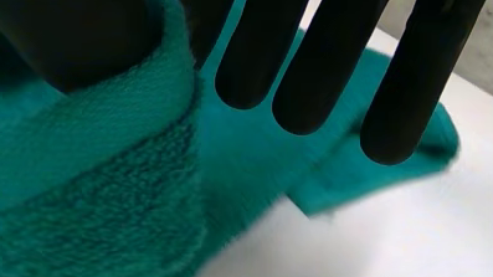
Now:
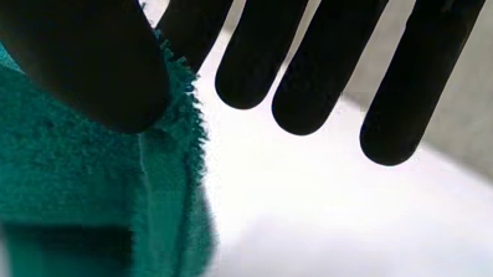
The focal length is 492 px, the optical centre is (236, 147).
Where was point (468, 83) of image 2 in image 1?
out of view
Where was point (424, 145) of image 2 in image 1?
[484, 91]
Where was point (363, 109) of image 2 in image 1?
hidden
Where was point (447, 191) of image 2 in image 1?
out of view
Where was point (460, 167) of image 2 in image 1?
out of view
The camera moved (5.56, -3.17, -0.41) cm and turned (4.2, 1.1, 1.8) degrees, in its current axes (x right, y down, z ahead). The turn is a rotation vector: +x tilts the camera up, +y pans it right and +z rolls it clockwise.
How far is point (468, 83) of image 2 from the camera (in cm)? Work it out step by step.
Match in image 1: out of view, so can't triangulate
Depth by eye ≈ 55.4 cm
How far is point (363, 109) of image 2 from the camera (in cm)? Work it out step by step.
Match in image 1: hidden, so can't triangulate
Depth by eye ≈ 60.9 cm
